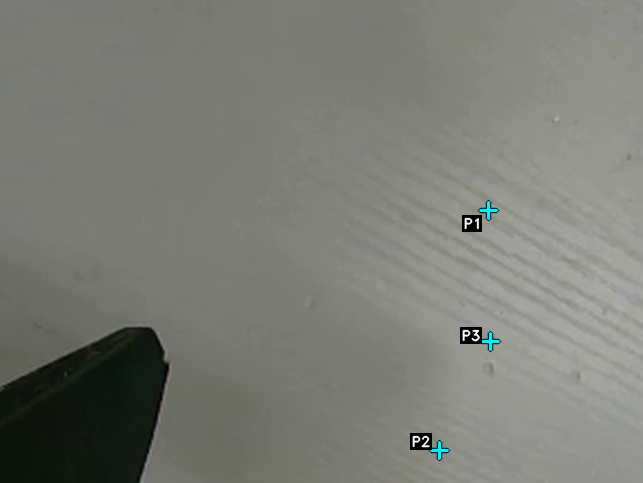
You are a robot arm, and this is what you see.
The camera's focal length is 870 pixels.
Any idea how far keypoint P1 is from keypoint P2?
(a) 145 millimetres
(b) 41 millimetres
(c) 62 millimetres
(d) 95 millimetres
c
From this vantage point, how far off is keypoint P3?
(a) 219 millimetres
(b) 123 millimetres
a
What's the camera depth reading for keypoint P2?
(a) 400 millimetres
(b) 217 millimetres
b
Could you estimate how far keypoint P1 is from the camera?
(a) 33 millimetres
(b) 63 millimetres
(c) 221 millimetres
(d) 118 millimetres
c
